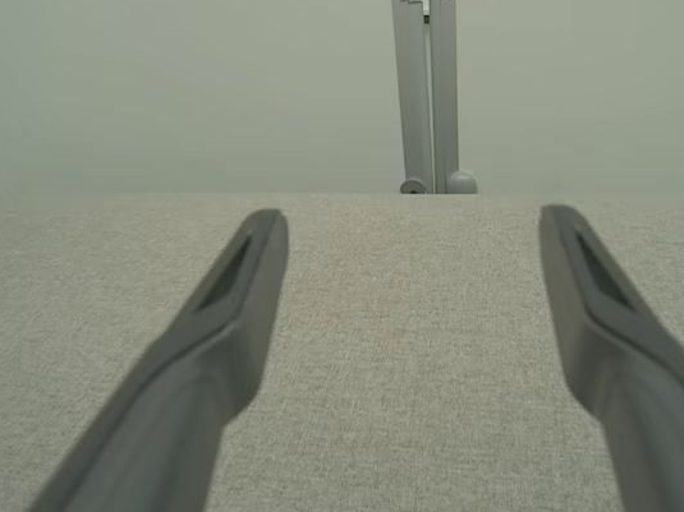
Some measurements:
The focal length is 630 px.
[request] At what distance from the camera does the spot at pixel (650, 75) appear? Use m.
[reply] The spot at pixel (650, 75) sits about 0.597 m away.
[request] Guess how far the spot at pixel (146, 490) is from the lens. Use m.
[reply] I'd estimate 0.069 m.
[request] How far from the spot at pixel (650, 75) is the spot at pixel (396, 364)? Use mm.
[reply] The distance is about 462 mm.
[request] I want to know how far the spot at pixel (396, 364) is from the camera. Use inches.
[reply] Roughly 12.5 in from the viewpoint.
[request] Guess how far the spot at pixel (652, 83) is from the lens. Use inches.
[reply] 23.6 in, roughly.
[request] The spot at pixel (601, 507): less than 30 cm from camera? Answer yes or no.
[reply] Yes
